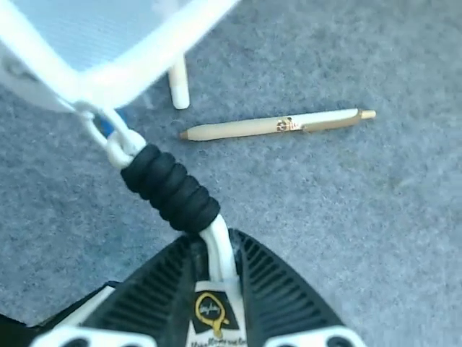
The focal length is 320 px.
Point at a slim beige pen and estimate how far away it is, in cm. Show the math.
Location: (278, 123)
Edge pixels: (179, 135), (376, 115)
Span in the image = √((376 − 179)² + (135 − 115)²) = 198 px
Real span ≈ 14.8 cm
Distance from the camera = focal length × real span ÷ span in the image = 320 × 14.8 ÷ 198 = 23.9 cm
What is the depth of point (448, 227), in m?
0.270
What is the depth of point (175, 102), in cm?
22.6
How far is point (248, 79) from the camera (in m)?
0.237
